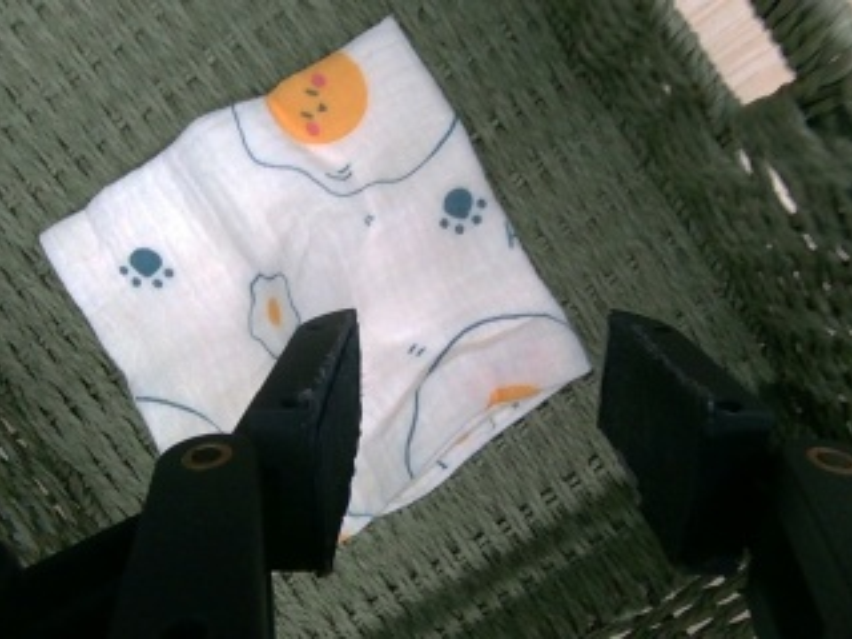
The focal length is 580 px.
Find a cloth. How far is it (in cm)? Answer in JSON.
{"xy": [312, 209], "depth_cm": 19.6}
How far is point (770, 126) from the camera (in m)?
0.126
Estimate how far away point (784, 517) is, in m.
0.061
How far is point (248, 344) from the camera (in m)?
0.207
